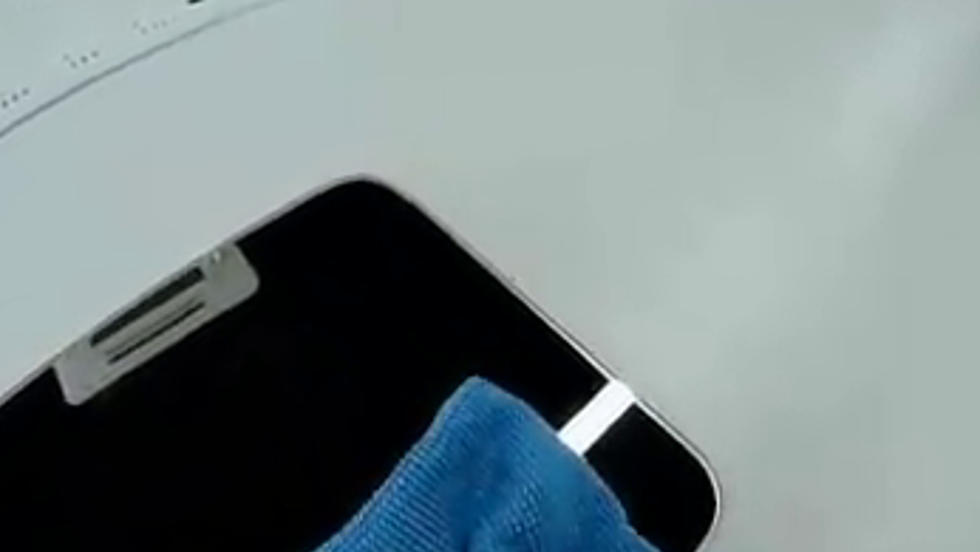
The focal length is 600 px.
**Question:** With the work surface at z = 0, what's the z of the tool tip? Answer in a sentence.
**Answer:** The drop is 1.8 cm.

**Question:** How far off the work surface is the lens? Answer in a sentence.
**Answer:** It's 14.9 cm up.

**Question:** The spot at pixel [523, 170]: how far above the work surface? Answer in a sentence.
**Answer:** It's 0.0 cm up.

